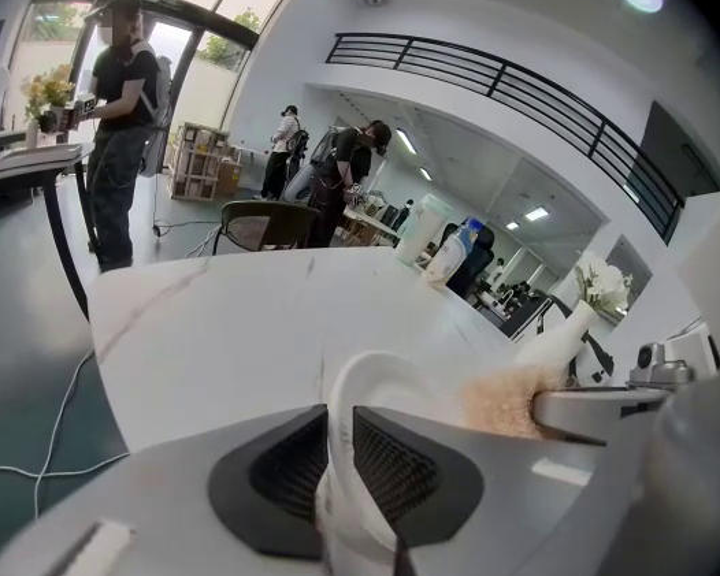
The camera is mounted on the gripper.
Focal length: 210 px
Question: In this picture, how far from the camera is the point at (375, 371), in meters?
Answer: approximately 0.154m

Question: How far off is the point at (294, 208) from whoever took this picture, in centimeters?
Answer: approximately 92.1cm

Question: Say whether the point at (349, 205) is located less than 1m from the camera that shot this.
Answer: no

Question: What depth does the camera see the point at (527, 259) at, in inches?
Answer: approximately 181.3in

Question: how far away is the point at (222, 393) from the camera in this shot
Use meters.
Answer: approximately 0.098m

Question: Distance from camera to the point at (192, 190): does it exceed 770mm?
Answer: yes

